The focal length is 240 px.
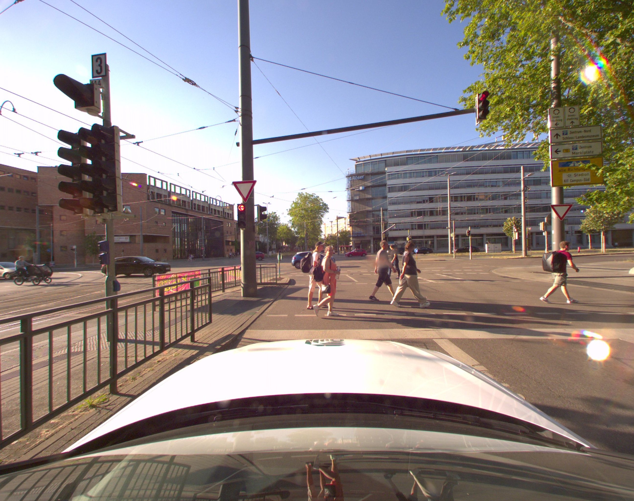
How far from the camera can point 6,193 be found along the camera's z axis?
49687mm

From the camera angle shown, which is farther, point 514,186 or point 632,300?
point 514,186

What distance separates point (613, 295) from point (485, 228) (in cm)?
5951

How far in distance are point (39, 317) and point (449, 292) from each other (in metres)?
9.15

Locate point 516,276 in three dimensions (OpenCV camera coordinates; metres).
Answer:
(10.40, 1.41, 12.67)

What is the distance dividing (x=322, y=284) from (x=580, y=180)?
43.3 feet

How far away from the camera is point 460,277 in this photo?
40.5 ft

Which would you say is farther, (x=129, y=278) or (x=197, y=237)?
(x=197, y=237)

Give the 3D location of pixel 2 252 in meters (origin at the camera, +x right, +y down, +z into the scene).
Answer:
(-68.94, 0.80, 51.21)

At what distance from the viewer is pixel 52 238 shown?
46.6 m

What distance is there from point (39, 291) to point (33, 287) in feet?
9.38

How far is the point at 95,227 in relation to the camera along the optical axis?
2056 inches

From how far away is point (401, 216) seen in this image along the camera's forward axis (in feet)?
197

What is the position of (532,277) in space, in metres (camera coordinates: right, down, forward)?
(10.46, 1.39, 11.75)

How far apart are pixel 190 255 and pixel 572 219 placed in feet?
305

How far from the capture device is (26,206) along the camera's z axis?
52.6 metres

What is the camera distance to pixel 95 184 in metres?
4.17

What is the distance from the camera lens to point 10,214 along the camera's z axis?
5011 cm

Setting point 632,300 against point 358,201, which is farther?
point 358,201

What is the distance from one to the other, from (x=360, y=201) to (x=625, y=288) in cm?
5776

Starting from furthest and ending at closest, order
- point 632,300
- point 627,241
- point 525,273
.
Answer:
point 627,241
point 525,273
point 632,300

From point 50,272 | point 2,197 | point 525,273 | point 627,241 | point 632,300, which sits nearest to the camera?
point 632,300

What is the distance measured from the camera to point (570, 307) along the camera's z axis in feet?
19.7
